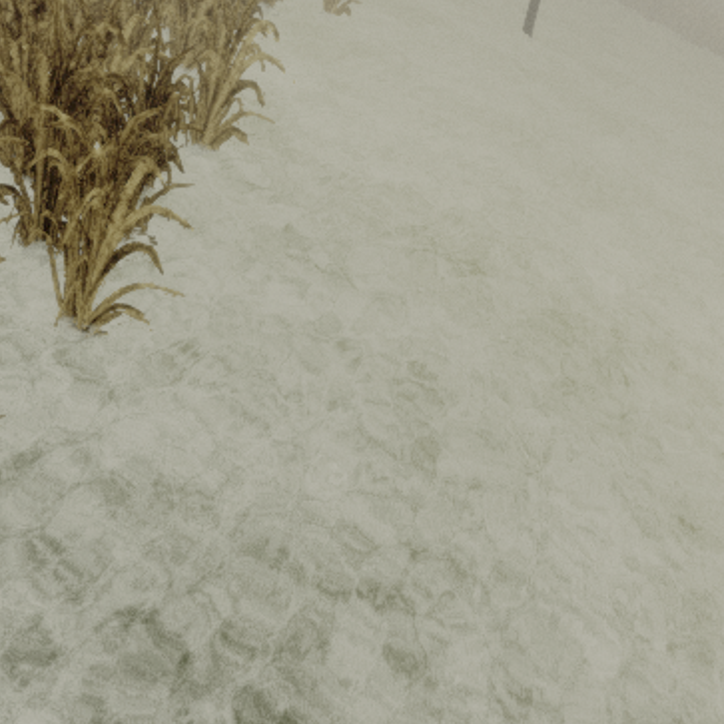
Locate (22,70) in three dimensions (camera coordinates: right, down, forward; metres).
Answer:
(-2.54, -2.18, 4.46)

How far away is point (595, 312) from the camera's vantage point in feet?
26.9

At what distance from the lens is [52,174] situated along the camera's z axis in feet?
13.1

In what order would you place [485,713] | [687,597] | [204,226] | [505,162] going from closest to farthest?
1. [485,713]
2. [687,597]
3. [204,226]
4. [505,162]

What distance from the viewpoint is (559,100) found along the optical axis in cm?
1590

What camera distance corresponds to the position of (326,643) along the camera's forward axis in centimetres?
358

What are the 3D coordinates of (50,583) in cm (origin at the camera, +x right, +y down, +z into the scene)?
(-158, 112, 310)

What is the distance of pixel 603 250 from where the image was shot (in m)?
9.87

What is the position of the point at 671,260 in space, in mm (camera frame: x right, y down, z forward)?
(4865, -1650, 10797)

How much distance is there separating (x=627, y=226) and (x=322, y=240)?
666 cm

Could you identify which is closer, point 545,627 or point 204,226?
point 545,627

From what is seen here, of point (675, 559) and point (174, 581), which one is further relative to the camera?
point (675, 559)

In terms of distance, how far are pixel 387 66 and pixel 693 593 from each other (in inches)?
405

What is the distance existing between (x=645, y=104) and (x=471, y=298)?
16.3 metres

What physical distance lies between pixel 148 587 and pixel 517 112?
12.8 meters

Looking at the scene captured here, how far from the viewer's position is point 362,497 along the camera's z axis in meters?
4.44

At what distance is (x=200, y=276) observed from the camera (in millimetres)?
5324

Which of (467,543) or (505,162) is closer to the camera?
(467,543)

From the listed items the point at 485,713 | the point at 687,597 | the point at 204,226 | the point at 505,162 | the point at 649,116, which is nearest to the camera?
the point at 485,713

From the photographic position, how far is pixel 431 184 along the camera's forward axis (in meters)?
8.91

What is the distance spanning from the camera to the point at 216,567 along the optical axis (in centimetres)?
358

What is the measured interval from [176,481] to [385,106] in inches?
329

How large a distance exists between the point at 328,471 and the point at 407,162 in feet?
19.5
